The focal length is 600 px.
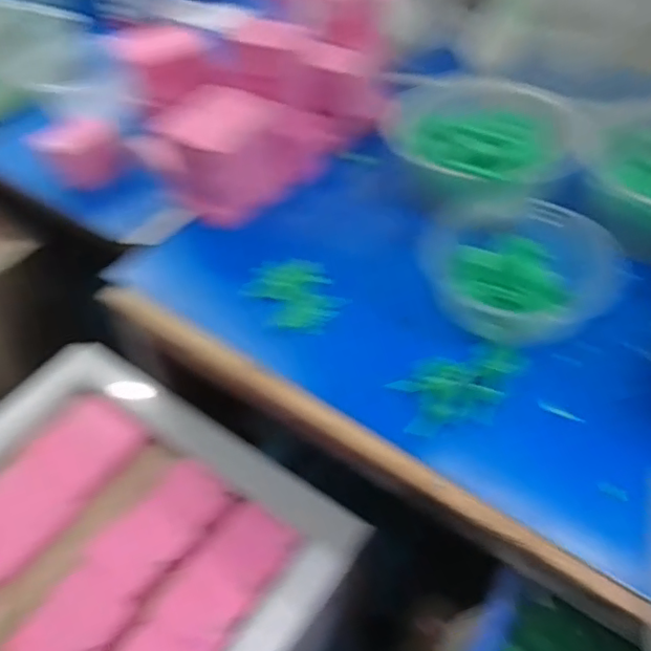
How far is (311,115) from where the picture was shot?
603mm

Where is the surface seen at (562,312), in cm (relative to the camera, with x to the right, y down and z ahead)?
(18.1, -0.9, 46.8)

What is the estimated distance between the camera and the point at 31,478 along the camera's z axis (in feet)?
2.004

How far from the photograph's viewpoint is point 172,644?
1.597 ft

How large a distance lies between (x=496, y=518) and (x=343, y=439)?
0.369 ft

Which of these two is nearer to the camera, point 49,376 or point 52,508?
point 52,508

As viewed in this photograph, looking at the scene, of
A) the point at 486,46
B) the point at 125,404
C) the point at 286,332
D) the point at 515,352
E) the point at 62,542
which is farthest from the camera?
the point at 486,46

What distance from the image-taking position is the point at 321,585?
49.5 cm

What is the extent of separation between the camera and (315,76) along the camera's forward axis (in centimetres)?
58.1

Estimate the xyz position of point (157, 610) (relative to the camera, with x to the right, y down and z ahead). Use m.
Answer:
(-0.147, 0.249, 0.506)

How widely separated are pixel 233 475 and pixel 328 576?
14.3 centimetres

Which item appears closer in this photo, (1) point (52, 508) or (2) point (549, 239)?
(2) point (549, 239)

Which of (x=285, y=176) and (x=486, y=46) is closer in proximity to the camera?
(x=285, y=176)

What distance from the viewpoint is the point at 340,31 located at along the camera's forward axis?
2.200 ft

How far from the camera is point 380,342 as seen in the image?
0.470 metres

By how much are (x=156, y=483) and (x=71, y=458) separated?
10.6 centimetres

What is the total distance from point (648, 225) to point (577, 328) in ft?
0.344

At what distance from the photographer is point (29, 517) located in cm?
58.7

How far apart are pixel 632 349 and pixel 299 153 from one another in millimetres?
354

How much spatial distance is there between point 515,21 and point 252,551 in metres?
0.669

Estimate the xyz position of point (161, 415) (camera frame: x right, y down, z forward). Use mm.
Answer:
(-180, 99, 643)

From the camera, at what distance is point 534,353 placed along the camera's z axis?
45.8cm

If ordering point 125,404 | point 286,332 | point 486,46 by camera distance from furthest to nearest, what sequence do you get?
point 486,46 → point 125,404 → point 286,332
